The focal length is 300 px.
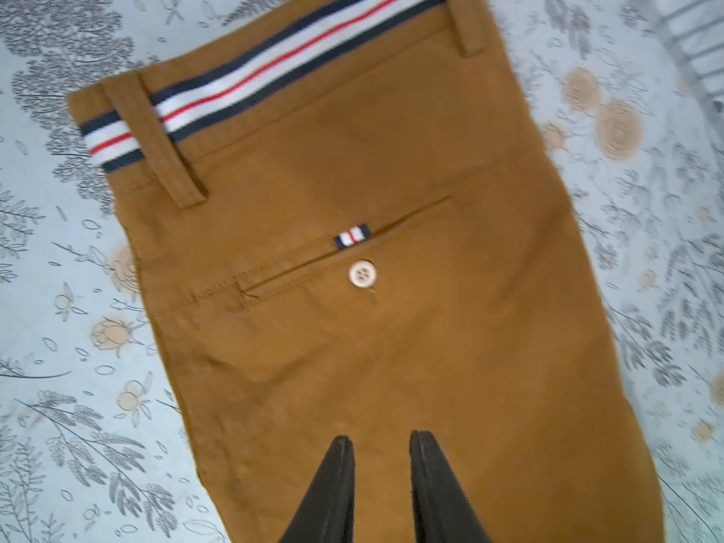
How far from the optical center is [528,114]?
7.88 inches

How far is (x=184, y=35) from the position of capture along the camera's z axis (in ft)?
0.613

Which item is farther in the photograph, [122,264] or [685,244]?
[685,244]

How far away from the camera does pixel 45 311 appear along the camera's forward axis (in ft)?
0.613

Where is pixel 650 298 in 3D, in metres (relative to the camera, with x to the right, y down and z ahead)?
(0.226, 0.020, 0.227)

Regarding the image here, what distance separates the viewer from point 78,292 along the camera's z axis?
188 millimetres

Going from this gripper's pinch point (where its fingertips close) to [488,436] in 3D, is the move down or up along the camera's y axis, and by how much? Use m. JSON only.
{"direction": "down", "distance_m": 0.058}

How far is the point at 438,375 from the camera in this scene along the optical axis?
0.669ft

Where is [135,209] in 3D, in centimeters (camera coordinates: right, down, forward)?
(-12.2, -3.1, 17.2)

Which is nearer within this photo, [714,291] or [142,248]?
[142,248]

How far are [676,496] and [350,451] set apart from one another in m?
0.326

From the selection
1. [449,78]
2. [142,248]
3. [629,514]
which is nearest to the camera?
[142,248]

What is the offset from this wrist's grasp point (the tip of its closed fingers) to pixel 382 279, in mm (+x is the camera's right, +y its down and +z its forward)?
(8, -45, 98)

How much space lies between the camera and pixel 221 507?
0.191 meters

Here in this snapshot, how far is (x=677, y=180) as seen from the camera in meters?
0.225

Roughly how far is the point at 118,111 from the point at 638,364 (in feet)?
1.236

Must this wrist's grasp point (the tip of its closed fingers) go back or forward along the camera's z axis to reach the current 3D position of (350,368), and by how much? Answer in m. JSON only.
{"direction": "forward", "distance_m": 0.104}

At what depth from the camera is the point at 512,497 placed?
213mm

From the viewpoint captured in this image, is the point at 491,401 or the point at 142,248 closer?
the point at 142,248

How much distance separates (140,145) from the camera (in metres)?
0.166

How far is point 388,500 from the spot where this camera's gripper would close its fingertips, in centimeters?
14.9

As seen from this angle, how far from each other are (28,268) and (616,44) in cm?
41.3

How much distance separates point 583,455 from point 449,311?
0.146 metres

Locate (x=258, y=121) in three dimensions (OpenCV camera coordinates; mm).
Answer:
(-59, -81, 179)

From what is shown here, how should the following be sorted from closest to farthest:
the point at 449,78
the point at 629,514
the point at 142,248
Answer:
1. the point at 142,248
2. the point at 449,78
3. the point at 629,514

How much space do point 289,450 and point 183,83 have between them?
21.0 cm

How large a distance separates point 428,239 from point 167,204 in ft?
0.495
